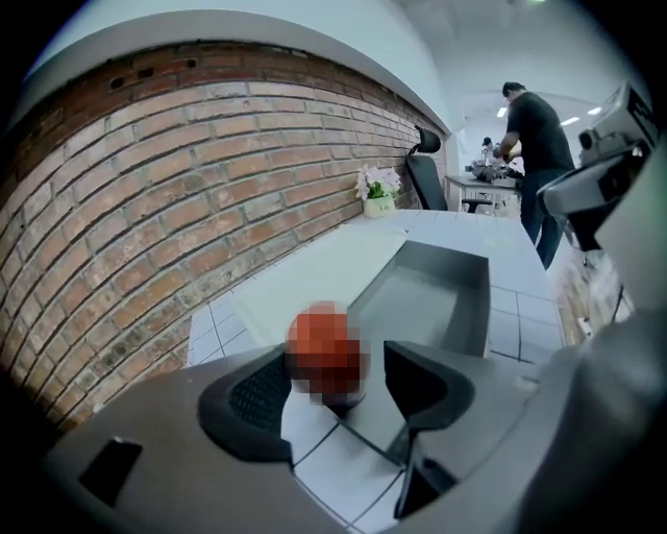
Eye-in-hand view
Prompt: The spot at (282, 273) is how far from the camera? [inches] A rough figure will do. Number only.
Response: 8

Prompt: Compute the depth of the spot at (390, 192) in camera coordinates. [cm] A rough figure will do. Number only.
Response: 51

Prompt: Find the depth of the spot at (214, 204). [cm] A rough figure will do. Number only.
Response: 30

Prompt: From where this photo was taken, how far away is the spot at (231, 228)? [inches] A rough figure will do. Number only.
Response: 14

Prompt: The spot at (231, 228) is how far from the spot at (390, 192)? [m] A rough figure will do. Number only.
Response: 0.51

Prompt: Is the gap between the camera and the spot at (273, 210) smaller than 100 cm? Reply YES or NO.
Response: YES.

